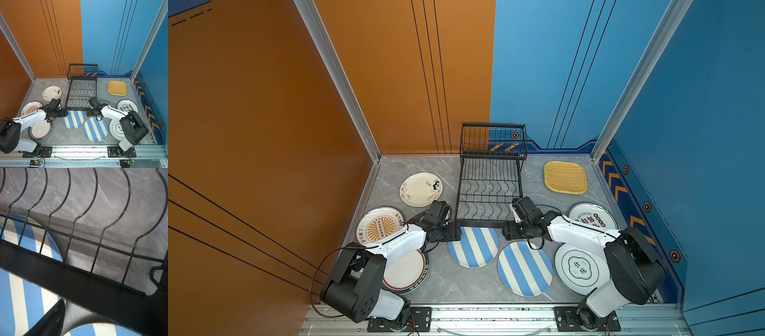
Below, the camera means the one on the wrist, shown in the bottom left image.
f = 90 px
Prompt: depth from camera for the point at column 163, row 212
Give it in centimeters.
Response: roughly 9.4 cm

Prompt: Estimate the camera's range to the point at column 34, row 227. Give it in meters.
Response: roughly 0.171 m

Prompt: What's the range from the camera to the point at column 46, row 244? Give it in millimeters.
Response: roughly 161 mm

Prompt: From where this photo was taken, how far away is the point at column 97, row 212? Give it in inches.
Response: roughly 5.0 in

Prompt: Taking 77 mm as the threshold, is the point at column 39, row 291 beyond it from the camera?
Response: yes

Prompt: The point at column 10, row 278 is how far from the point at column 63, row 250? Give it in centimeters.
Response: roughly 12.2 cm

